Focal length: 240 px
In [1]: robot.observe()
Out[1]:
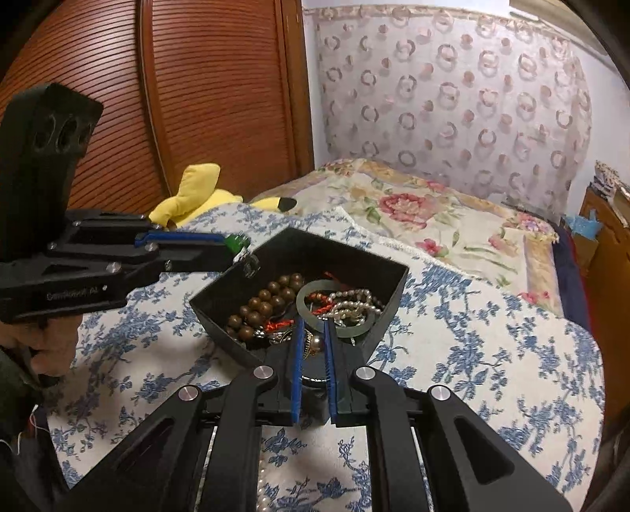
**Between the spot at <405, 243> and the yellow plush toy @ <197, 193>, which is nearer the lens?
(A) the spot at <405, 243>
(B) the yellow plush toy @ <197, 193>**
(B) the yellow plush toy @ <197, 193>

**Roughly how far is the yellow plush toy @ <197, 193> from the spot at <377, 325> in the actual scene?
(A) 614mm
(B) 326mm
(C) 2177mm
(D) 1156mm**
(A) 614mm

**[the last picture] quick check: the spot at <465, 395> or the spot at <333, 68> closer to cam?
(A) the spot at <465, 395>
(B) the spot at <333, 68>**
(A) the spot at <465, 395>

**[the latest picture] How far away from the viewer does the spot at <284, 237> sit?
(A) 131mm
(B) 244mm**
(B) 244mm

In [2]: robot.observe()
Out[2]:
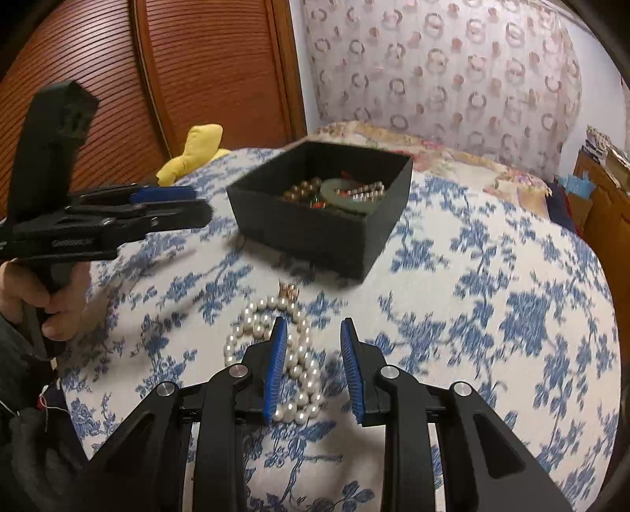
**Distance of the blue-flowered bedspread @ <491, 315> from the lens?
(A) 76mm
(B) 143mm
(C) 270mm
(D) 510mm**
(B) 143mm

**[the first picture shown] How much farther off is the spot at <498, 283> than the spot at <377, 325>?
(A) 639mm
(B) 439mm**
(B) 439mm

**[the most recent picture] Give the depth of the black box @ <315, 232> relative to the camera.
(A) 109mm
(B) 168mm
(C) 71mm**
(B) 168mm

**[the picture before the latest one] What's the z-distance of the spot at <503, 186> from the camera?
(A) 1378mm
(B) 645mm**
(A) 1378mm

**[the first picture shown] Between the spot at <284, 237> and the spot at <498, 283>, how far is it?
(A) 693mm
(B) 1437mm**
(A) 693mm

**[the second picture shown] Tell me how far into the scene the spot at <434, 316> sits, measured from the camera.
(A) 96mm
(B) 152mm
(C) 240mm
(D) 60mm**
(B) 152mm

